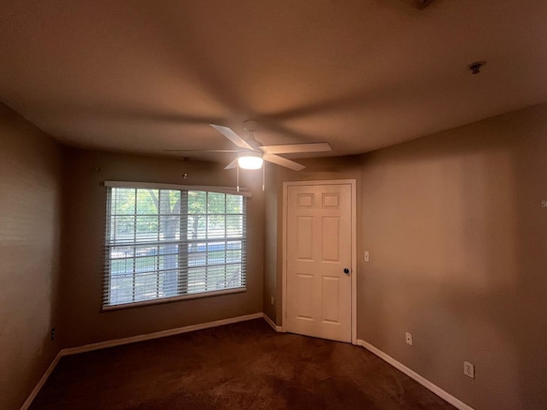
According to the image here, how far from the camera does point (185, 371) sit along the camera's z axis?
2.88 metres

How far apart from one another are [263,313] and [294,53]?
13.1 feet

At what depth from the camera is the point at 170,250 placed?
12.4ft

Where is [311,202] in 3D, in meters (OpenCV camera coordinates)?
(0.53, -0.04, 3.70)

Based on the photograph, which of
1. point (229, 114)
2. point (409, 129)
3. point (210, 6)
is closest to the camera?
point (210, 6)

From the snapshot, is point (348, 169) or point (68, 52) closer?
point (68, 52)

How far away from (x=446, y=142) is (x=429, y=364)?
7.05ft

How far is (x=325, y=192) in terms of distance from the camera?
3.62 meters

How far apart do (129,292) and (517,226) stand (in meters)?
4.19

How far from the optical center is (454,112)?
6.48ft

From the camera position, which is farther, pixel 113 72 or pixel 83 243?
pixel 83 243

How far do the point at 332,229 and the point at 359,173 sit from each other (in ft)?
2.74

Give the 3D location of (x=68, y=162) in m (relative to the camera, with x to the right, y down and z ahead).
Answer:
(-2.51, -0.52, 3.25)

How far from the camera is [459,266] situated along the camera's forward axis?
7.64ft

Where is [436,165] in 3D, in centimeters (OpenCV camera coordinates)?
(158, -38, 252)

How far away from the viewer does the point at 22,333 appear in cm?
227

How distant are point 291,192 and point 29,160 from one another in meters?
2.82

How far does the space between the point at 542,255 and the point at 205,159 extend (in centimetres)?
373

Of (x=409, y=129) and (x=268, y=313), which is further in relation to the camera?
(x=268, y=313)

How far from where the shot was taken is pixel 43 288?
8.81ft

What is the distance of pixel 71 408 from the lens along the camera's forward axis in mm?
2320

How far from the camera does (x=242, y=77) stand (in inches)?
57.7

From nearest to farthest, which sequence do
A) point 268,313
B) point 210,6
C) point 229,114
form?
point 210,6 → point 229,114 → point 268,313
